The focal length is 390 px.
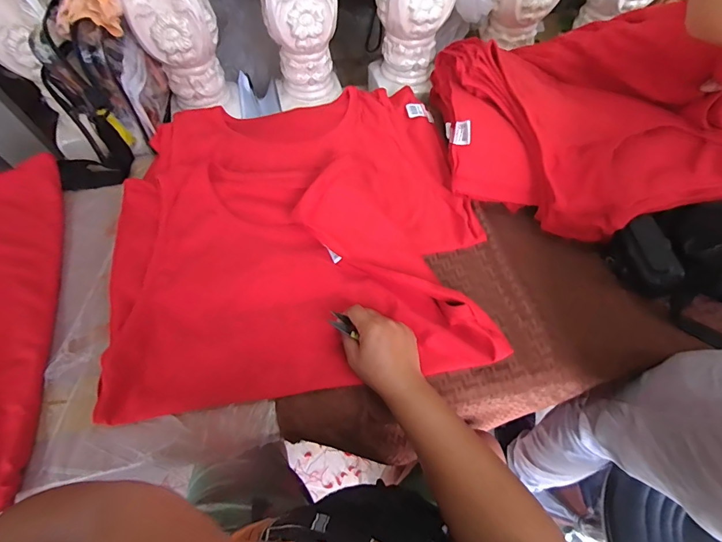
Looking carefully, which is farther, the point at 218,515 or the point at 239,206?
the point at 239,206

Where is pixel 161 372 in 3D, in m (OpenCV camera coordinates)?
(-0.240, 0.122, 0.465)

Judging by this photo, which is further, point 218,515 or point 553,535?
point 218,515

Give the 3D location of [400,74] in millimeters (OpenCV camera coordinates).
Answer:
(77, -384, 755)

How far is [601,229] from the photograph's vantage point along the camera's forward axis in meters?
0.53

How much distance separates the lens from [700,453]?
34.7 centimetres

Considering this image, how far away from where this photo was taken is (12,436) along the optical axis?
0.43 meters

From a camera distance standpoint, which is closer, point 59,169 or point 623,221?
point 623,221

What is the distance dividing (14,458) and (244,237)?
357 millimetres

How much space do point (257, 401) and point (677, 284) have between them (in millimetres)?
561

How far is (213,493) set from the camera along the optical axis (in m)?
0.55

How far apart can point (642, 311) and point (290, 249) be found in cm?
49.1

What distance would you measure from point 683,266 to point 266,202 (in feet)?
1.92

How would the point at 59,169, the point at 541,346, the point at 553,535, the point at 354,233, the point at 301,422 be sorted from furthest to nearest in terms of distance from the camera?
the point at 59,169, the point at 354,233, the point at 541,346, the point at 301,422, the point at 553,535

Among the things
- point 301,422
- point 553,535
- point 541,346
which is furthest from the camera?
point 541,346

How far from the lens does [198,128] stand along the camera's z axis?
65.3 cm

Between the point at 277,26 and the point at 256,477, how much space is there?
0.69 metres

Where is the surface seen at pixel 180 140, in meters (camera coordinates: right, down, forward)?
(-0.297, -0.215, 0.637)

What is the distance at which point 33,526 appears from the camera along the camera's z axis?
259 millimetres

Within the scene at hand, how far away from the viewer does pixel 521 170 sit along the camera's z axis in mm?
577

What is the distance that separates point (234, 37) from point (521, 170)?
72.9 cm

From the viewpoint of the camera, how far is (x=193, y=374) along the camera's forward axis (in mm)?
467

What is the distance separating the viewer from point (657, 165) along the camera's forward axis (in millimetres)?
559
